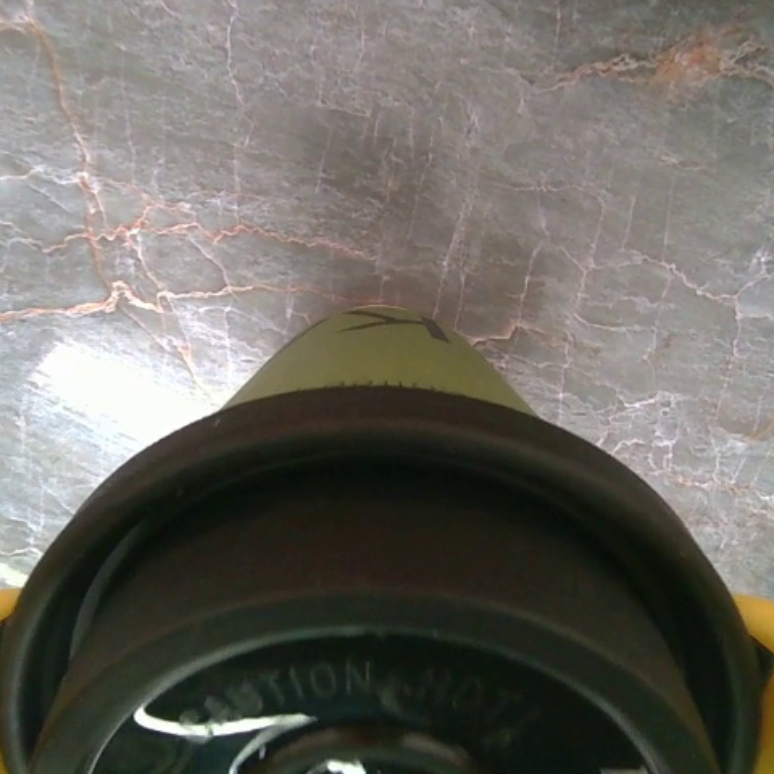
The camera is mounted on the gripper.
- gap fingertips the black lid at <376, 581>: 1.7in
